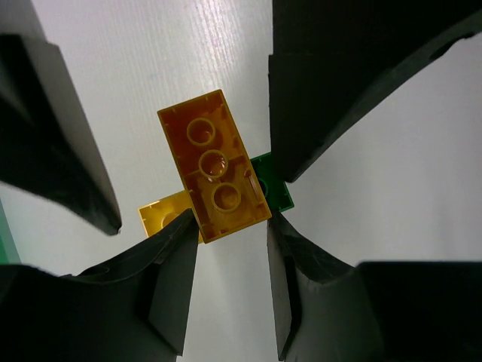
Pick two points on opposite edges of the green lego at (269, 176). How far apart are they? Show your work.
Physical size: about 3.3 cm
Endpoints: (261, 155), (283, 211)
Size in the image = sqrt((283 - 261)^2 + (211 - 155)^2) = 60 px
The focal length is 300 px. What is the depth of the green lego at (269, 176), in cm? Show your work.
Distance from the camera = focal length * physical size / size in the image = 300 * 3.3 / 60 = 16.5 cm
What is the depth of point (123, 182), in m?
0.298
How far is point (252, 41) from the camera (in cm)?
27.5
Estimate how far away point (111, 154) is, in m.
0.295
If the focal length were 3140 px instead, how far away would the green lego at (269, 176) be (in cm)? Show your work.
Distance from the camera = focal length * physical size / size in the image = 3140 * 3.3 / 60 = 172.7 cm
